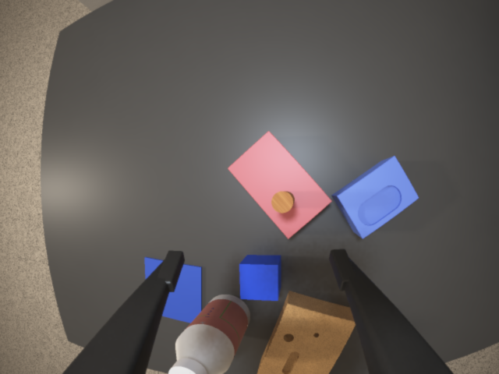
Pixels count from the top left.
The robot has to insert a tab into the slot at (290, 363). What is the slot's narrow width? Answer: About 1.1 centimeters.
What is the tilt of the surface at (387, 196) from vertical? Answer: About 90°.
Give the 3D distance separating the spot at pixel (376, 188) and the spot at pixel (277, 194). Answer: About 10.3 centimeters.
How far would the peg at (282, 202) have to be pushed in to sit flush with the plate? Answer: About 5.9 centimeters.
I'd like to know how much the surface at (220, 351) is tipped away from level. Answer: About 60°.
